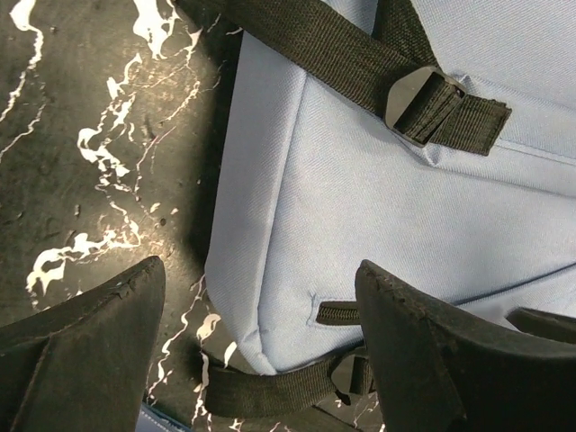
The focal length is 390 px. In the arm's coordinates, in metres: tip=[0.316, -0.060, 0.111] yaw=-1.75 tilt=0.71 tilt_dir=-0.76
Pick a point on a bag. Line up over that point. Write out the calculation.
Bag: pixel (430, 206)
Going straight down, the gripper lands at: (220, 232)
Gap right in the picture ~ 0.116 m
Gap up in the picture ~ 0.005 m
Picture right, in the arm's axes = (cos(yaw), sin(yaw)) = (cos(-1.75), sin(-1.75)) = (-0.178, -0.984)
Picture up, in the arm's axes = (-sin(yaw), cos(yaw)) = (0.984, -0.178)
Move = gap right * picture right + gap up * picture up = 0.116 * (-0.178, -0.984) + 0.005 * (0.984, -0.178) = (-0.016, -0.115) m
Target = tip + move = (0.316, -0.060) + (-0.016, -0.115) = (0.300, -0.175) m
Length of the move = sqrt((-0.016)**2 + (-0.115)**2) = 0.116 m
Already lined up (within 0.02 m)? 0.116 >= 0.02, so no
